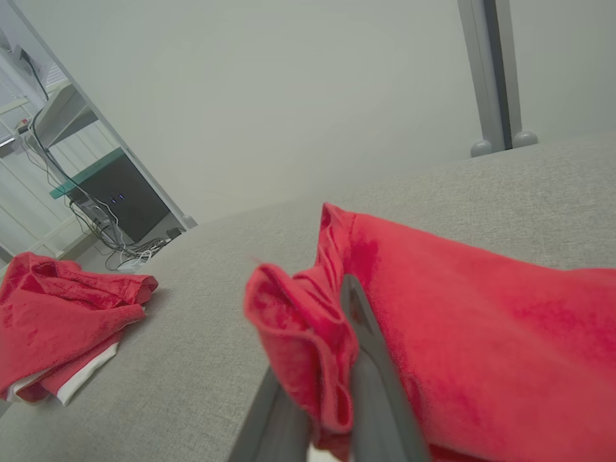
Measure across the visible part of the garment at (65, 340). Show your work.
True span ≈ 12.9 cm
Endpoints: (55, 395), (80, 268)
Apparent span = √((80 - 55)² + (395 - 268)²) = 129 px
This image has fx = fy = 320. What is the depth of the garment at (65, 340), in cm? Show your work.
Distance = focal length · true span / apparent span = 320 · 12.9 / 129 = 32.0 cm
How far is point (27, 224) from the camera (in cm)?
239.0
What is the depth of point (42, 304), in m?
0.317
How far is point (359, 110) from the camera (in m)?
0.658
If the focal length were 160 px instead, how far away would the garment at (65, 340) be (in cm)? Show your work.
Distance = focal length · true span / apparent span = 160 · 12.9 / 129 = 16.0 cm
